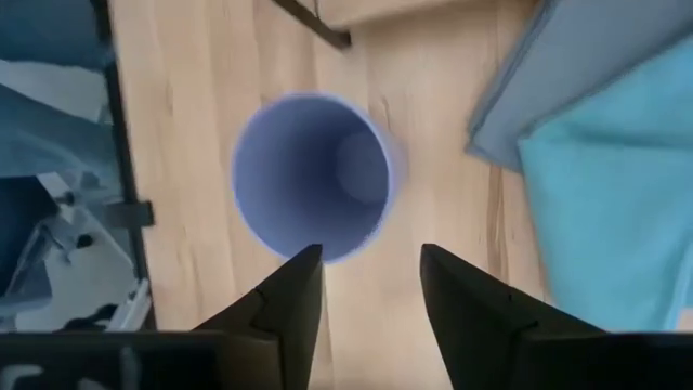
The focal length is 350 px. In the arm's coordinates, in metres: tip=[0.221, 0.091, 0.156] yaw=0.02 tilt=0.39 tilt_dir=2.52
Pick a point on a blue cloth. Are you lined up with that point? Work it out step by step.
Blue cloth: at (607, 153)
Where the gripper would land: (427, 193)
Offset right in the image ≈ 0.107 m
Offset up in the image ≈ 0.032 m
Image right, in the arm's axes = (cos(yaw), sin(yaw)) = (cos(0.02), sin(0.02)) = (1.000, 0.020)
Image up, in the arm's axes = (-sin(yaw), cos(yaw)) = (-0.020, 1.000)
Move = offset right * image right + offset up * image up = 0.107 * (1.000, 0.020) + 0.032 * (-0.020, 1.000) = (0.106, 0.034) m
Target = tip + move = (0.221, 0.091) + (0.106, 0.034) = (0.327, 0.125) m
Distance to move = sqrt(0.106^2 + 0.034^2) = 0.111 m
Lined up (within 0.02 m)? 0.111 >= 0.02, so no
